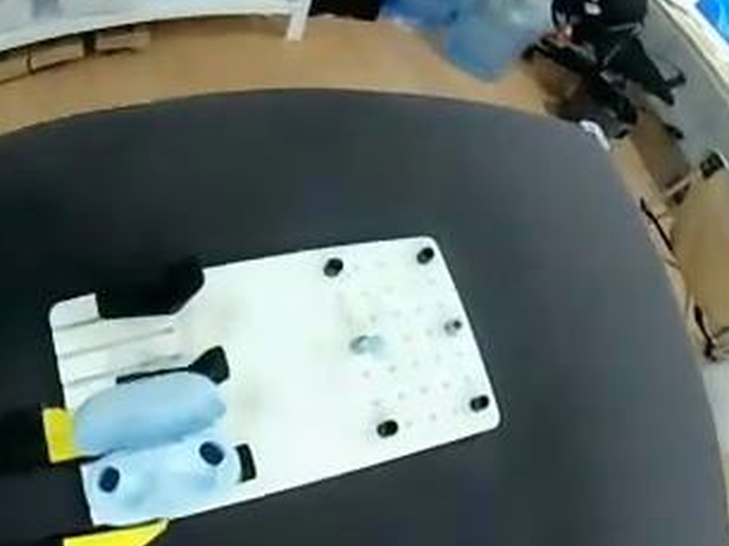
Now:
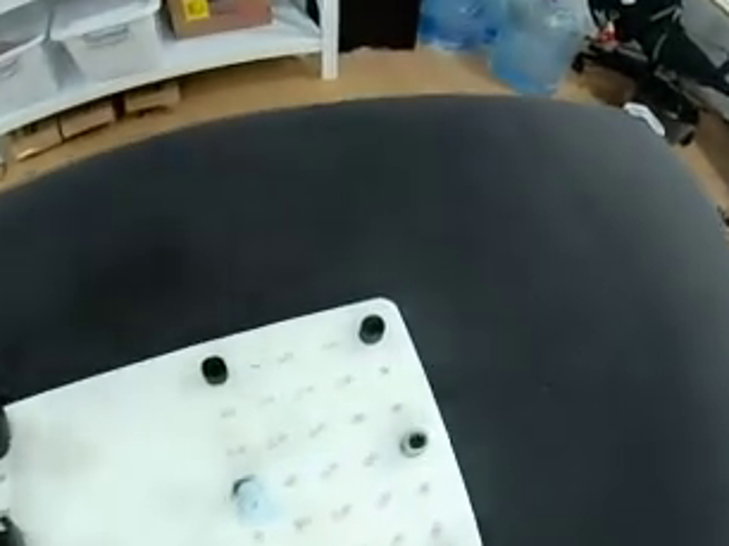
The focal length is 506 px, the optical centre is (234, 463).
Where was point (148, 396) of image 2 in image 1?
[288, 279]
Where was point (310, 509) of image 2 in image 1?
[397, 360]
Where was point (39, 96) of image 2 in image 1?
[15, 26]
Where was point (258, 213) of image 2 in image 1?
[343, 167]
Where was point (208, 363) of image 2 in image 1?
[331, 262]
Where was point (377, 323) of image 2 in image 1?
[429, 252]
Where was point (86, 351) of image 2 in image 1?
[230, 243]
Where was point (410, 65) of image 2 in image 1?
[370, 34]
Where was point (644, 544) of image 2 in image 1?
[583, 409]
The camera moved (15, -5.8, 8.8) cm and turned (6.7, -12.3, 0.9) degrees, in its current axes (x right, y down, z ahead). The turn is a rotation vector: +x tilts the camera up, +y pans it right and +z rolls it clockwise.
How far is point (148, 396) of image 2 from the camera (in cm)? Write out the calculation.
Same point in image 1: (288, 279)
Lens distortion: too large to triangulate
Depth ~ 24.5 cm
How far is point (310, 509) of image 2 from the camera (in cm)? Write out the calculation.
Same point in image 1: (397, 360)
Lens distortion: too large to triangulate
Depth ~ 22.4 cm
